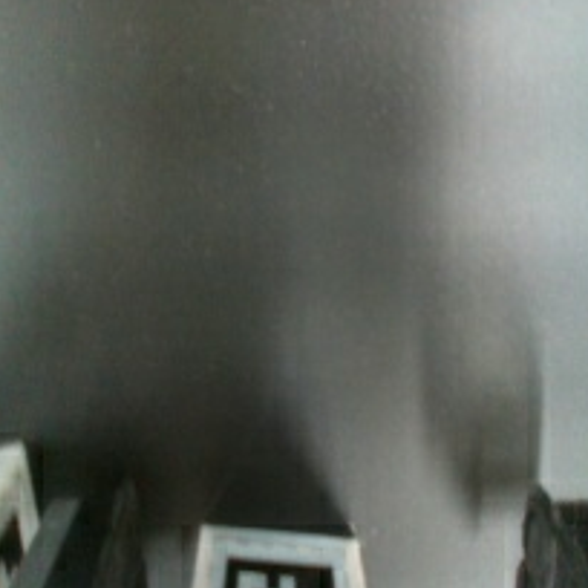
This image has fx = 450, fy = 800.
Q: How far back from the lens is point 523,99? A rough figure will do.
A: around 8 cm
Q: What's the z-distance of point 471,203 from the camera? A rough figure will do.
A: around 8 cm
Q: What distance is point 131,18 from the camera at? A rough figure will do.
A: around 8 cm
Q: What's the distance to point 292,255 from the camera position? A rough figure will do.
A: around 8 cm
